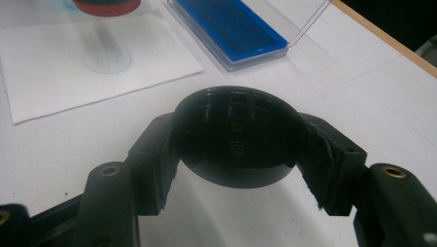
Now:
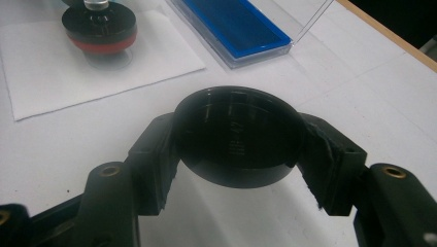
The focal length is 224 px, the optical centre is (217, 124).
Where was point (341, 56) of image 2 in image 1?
[338, 58]
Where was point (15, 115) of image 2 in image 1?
[14, 119]
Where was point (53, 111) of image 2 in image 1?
[51, 114]
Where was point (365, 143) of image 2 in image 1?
[363, 144]
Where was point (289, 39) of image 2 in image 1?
[285, 42]
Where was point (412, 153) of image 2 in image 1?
[408, 154]
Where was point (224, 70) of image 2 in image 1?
[221, 73]
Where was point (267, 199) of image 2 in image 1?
[265, 200]
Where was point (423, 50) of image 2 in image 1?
[418, 53]
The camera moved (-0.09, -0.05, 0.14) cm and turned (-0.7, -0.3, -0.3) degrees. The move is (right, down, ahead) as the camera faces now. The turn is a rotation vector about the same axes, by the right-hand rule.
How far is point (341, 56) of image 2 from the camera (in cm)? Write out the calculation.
Match in image 1: (338, 58)
Lens distortion: small
Corrected for the turn = (338, 58) rotated by (0.7, 0.3, 0.3) degrees = (340, 55)
Shift in x = 340 - 341 = -1 px, too small to triangulate
Depth: about 29.2 cm
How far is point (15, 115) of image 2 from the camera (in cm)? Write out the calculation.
Match in image 1: (14, 119)
Lens distortion: small
Corrected for the turn = (14, 119) rotated by (0.7, 0.3, 0.3) degrees = (16, 115)
Shift in x = 16 - 15 = 1 px, too small to triangulate
Depth: about 14.9 cm
